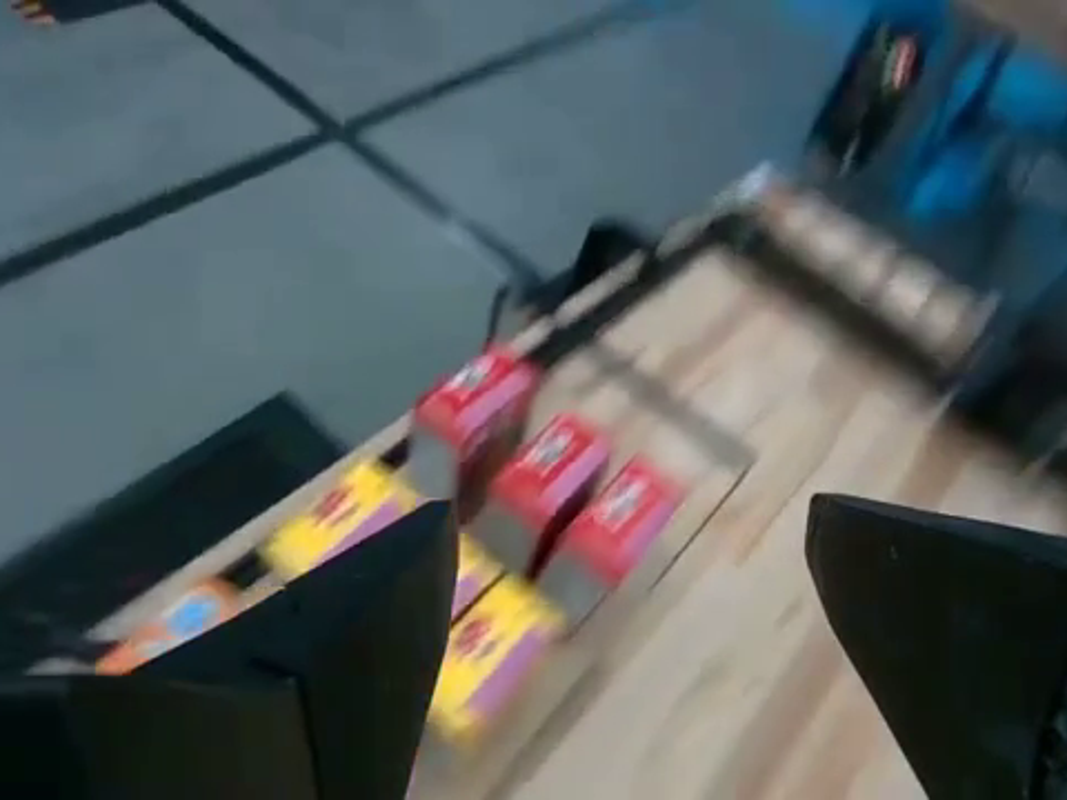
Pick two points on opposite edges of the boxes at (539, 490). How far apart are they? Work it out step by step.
Actual size ~ 4.8 cm
Edge pixels: (504, 465), (573, 514)
Size in pixels = sqrt((573 - 504)**2 + (514 - 465)**2) = 85 px
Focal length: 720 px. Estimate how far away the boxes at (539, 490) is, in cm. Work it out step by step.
Depth = focal length * actual size / size in pixels = 720 * 4.8 / 85 = 40.7 cm
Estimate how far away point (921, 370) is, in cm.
78.2
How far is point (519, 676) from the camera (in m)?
0.345
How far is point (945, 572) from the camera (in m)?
0.076
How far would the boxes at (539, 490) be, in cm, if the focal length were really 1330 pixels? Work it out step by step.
Depth = focal length * actual size / size in pixels = 1330 * 4.8 / 85 = 75.1 cm
